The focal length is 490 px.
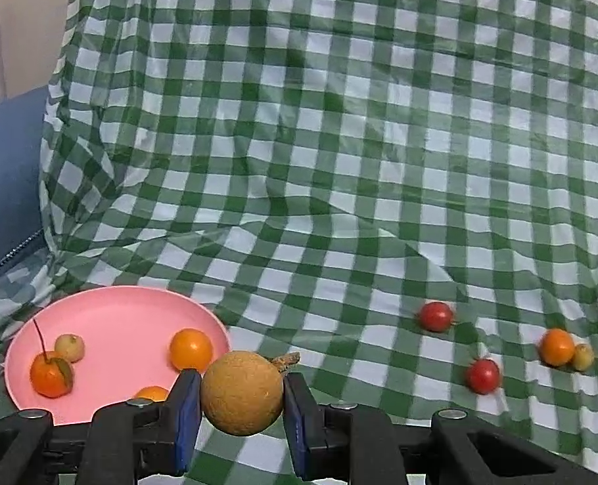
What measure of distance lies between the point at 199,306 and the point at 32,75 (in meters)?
0.883

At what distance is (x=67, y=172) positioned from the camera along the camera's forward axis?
0.561 m

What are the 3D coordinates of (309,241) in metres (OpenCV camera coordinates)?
(0.013, -0.001, 0.609)

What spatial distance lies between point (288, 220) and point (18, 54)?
83.5cm

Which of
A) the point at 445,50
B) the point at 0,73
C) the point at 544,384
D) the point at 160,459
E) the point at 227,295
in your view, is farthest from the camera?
the point at 0,73

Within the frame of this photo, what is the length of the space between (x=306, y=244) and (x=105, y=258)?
241 mm

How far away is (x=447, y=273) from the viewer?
547 millimetres

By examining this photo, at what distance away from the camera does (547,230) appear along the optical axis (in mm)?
598

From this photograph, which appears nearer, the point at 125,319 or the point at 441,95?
the point at 125,319

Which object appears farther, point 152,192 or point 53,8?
point 53,8

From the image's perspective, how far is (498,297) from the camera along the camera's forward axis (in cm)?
53.7

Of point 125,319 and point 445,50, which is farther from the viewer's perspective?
point 445,50

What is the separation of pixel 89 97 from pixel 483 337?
0.607 meters

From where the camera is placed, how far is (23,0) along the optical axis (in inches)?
35.45

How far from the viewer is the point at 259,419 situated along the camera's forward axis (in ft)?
0.416

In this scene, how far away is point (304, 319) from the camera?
0.494 m

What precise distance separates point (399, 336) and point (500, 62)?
444 millimetres

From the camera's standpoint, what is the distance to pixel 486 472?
0.068 metres

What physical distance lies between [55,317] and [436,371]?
0.365 metres

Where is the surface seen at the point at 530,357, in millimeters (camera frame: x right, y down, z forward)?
(243, 115, 459)

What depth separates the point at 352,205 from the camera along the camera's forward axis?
0.645 meters

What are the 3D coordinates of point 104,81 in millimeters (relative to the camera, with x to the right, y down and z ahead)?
(-282, -244, 659)

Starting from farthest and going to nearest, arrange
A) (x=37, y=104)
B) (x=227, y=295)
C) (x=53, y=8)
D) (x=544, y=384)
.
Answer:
1. (x=53, y=8)
2. (x=37, y=104)
3. (x=227, y=295)
4. (x=544, y=384)
